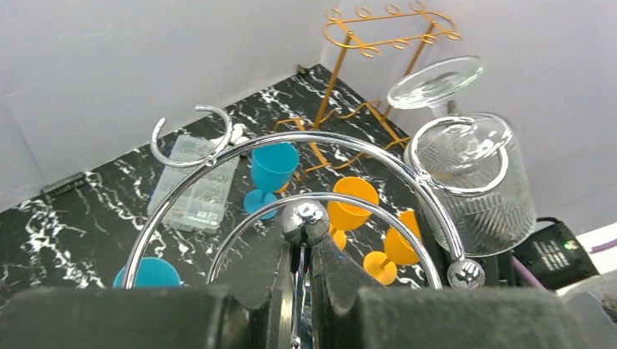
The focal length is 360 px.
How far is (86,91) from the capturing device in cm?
60.7

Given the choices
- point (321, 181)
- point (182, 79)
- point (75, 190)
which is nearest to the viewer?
point (75, 190)

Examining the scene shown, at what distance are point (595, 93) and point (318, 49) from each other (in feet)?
2.289

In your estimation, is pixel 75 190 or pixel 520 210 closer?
pixel 520 210

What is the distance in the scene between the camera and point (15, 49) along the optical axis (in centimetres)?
48.6

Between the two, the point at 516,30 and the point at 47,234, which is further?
the point at 516,30

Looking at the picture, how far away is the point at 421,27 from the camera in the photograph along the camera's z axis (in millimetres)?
870

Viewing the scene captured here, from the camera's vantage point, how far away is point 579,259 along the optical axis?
339mm

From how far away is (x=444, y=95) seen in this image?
0.703ft

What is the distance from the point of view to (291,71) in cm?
106.5

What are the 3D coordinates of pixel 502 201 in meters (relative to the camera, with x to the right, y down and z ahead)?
(0.118, 0.017, 0.221)

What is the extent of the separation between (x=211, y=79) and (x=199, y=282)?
1.477 feet

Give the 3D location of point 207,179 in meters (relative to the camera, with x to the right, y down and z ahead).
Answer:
(-0.206, 0.010, 0.744)

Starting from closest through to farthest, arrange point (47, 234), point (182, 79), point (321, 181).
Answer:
point (47, 234) → point (182, 79) → point (321, 181)

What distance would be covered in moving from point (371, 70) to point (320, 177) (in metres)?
0.377

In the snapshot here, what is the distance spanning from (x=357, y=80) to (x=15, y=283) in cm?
92.6

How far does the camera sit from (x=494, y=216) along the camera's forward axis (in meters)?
0.224

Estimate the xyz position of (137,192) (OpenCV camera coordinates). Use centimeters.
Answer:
(-34.4, 3.6, 72.4)

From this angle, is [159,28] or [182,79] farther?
[182,79]

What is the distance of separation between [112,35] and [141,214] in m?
0.324

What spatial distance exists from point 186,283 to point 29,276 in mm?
249

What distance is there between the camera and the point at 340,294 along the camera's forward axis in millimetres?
72

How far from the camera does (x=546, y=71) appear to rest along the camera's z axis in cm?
73.4
